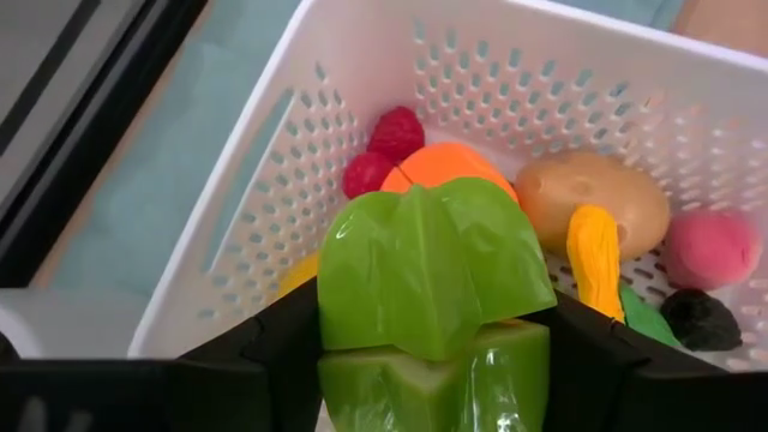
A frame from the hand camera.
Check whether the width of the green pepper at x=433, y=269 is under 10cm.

yes

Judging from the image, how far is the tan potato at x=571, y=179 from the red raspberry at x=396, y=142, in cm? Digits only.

7.4

